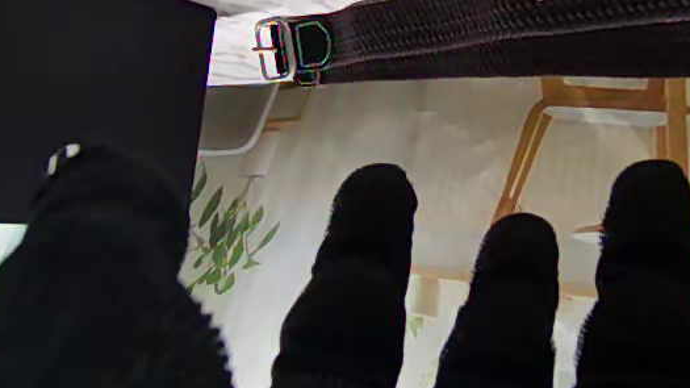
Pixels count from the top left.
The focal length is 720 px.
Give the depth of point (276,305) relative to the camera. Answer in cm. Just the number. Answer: 86.4
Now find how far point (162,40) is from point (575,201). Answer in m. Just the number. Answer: 0.405
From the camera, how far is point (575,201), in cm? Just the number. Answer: 66.8
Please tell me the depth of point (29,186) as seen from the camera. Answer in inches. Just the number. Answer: 16.8
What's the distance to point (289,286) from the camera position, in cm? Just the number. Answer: 85.9
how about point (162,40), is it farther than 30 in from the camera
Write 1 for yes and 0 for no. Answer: 0
